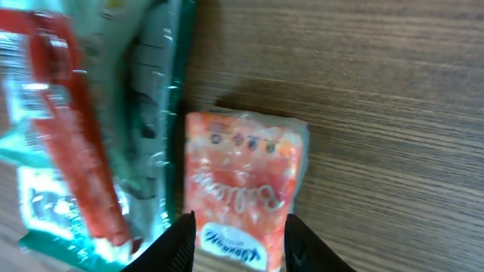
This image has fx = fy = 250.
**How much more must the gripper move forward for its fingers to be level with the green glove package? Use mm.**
49

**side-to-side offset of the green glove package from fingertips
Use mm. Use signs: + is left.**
+49

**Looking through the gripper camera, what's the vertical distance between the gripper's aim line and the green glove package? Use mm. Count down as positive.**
-68

